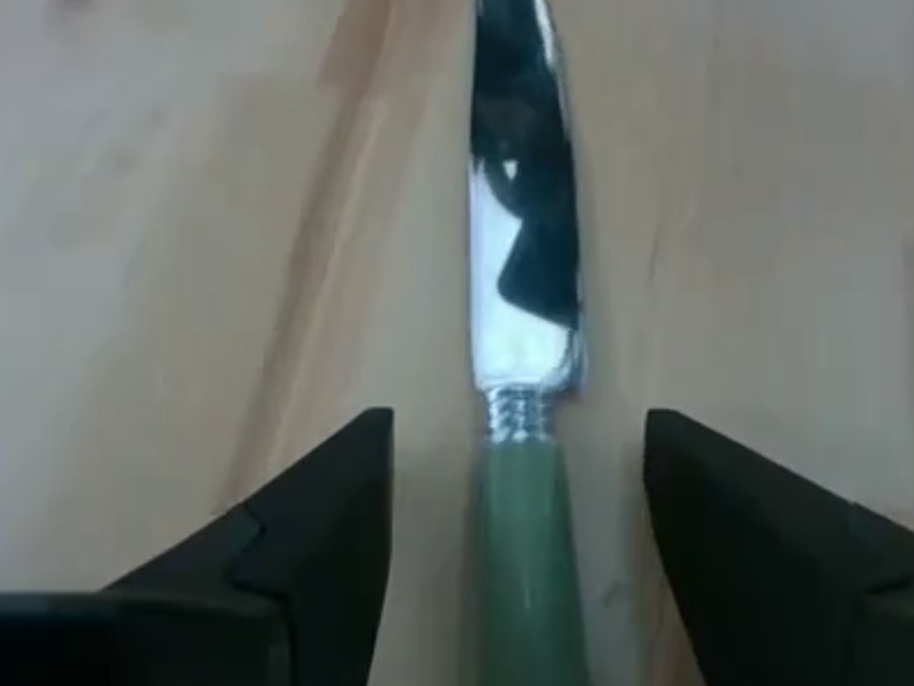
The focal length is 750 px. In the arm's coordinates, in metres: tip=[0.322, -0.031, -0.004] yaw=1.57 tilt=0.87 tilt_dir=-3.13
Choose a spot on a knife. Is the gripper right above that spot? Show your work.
Knife: pixel (522, 326)
Going straight down, the gripper lands at: (523, 440)
Offset right in the image ≈ 0.001 m
Offset up in the image ≈ 0.018 m
Image right, in the arm's axes = (cos(yaw), sin(yaw)) = (cos(1.57), sin(1.57)) = (0.001, 1.000)
Image up, in the arm's axes = (-sin(yaw), cos(yaw)) = (-1.000, 0.001)
Move = offset right × image right + offset up × image up = 0.001 × (0.001, 1.000) + 0.018 × (-1.000, 0.001) = (-0.018, 0.001) m
Target = tip + move = (0.322, -0.031) + (-0.018, 0.001) = (0.304, -0.030) m
Length of the move = √((-0.018)² + 0.001²) = 0.018 m
Lined up (within 0.02 m)? 0.018 < 0.02, so yes
